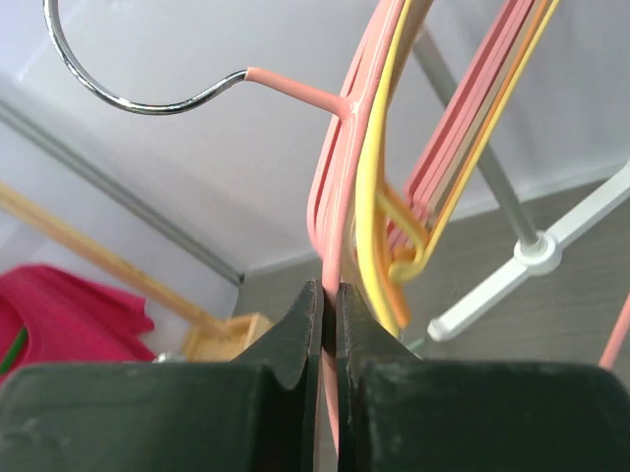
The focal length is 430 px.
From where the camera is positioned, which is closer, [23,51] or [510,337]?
[510,337]

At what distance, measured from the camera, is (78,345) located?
0.691 metres

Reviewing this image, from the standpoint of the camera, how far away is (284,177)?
0.786 meters

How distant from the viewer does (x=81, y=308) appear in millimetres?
755

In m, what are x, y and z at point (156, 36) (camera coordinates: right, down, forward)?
(-0.227, -0.285, 0.621)

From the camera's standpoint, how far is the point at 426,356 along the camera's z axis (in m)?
0.606

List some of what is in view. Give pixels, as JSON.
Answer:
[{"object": "pink hanger", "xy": [334, 167]}]

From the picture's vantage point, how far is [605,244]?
53.0 centimetres

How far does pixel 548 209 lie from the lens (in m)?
0.620

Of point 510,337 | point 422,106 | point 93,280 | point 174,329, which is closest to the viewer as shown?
point 510,337

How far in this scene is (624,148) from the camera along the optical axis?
58.0 centimetres

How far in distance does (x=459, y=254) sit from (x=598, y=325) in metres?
0.234

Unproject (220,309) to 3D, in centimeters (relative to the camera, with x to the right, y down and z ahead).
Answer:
(-22.0, 17.3, 101.3)

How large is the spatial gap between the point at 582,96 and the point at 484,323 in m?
0.328

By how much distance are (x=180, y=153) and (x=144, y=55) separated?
0.629 feet

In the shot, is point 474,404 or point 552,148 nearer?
point 474,404

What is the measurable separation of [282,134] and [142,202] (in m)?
0.398

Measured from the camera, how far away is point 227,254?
1.034 metres
